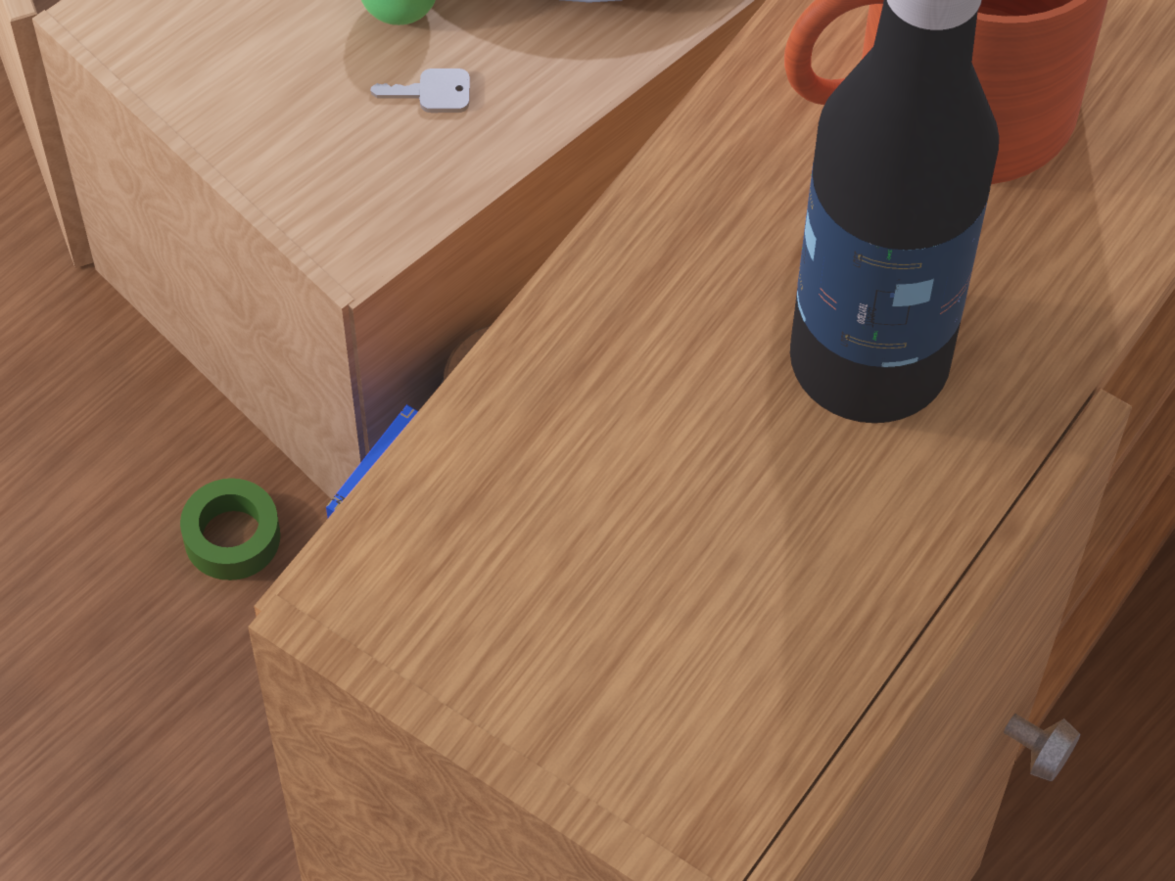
foreground pick, pixel 72,5 vs pixel 390,720 = Pixel 390,720.
estimated depth of the key at 433,90 = 1.44 m.
the key at 433,90–pixel 390,720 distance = 0.50 m.
lens-to-pixel 285,340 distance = 1.47 m.
